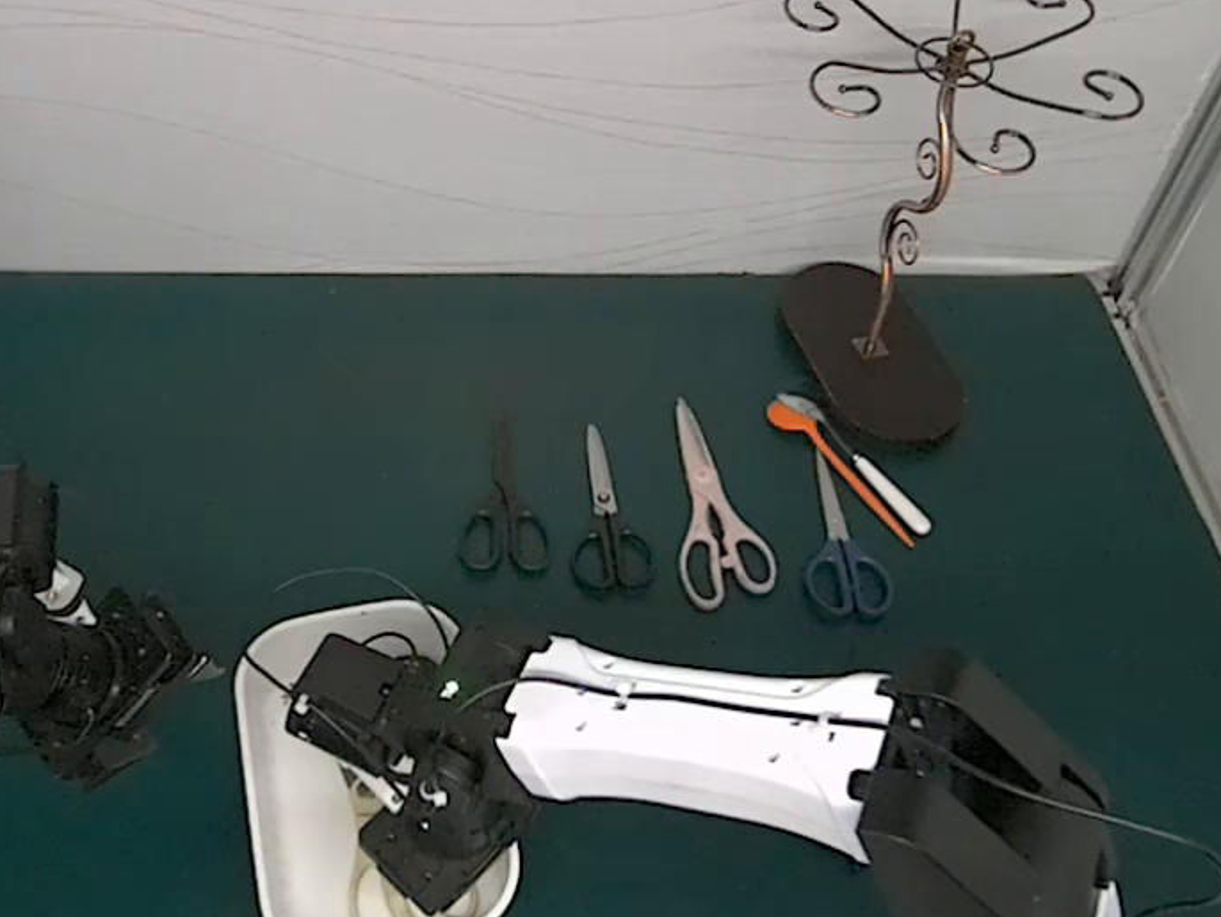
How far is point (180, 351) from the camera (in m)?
1.253
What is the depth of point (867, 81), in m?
0.907
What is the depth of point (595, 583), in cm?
103.8
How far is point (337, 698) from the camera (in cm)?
69.3
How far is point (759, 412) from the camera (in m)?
1.140
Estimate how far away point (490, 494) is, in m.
1.087
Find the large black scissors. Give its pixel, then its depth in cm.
(511, 533), 106.0 cm
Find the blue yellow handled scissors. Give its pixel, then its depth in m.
(842, 577), 1.026 m
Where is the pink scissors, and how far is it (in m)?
(723, 551), 1.043 m
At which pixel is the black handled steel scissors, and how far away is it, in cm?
(614, 556), 103.8 cm
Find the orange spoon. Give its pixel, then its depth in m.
(780, 415), 1.139 m
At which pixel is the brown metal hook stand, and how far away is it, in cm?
(873, 342), 116.0 cm
